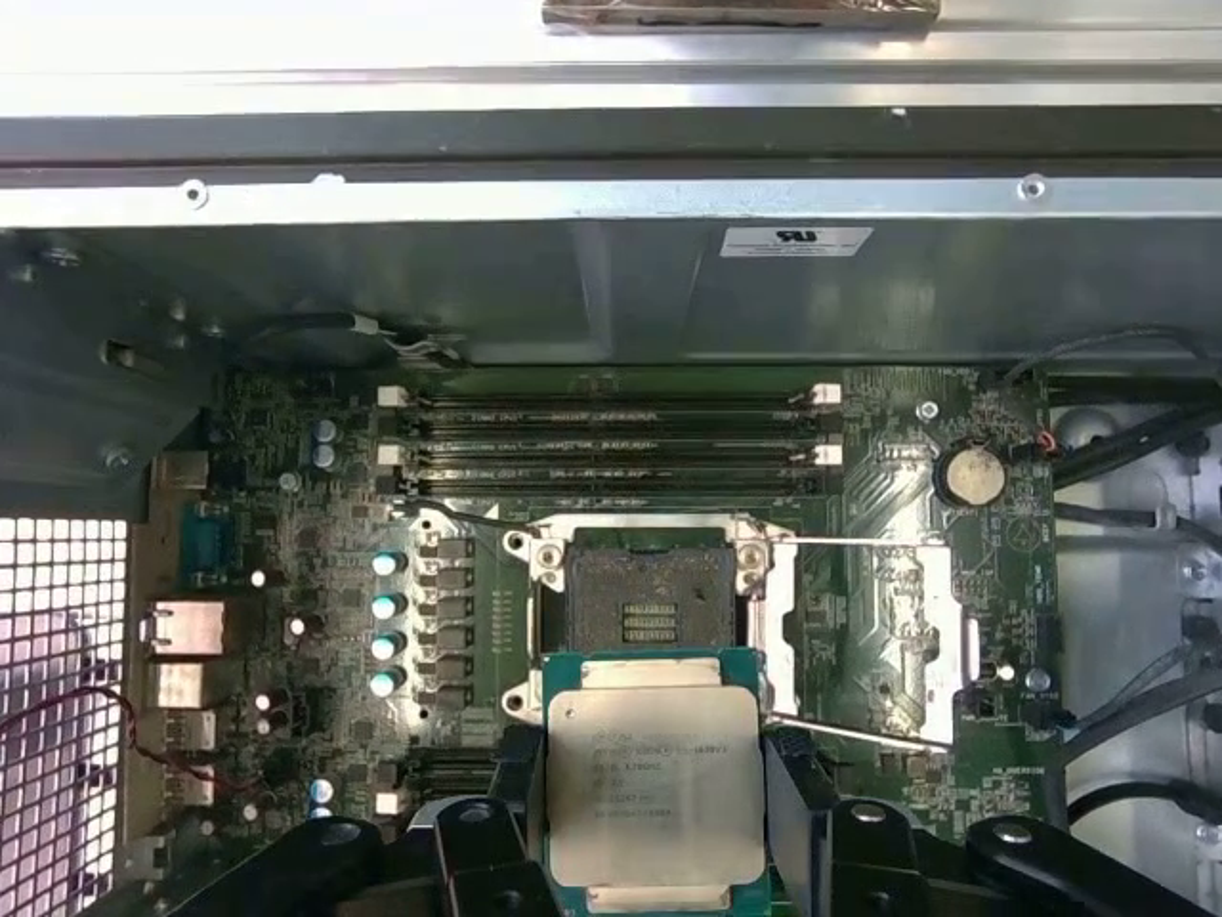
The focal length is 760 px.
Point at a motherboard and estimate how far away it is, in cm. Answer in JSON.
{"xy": [401, 535], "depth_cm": 26.9}
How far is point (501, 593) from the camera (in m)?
0.27
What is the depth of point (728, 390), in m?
0.27
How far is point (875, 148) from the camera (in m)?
0.12
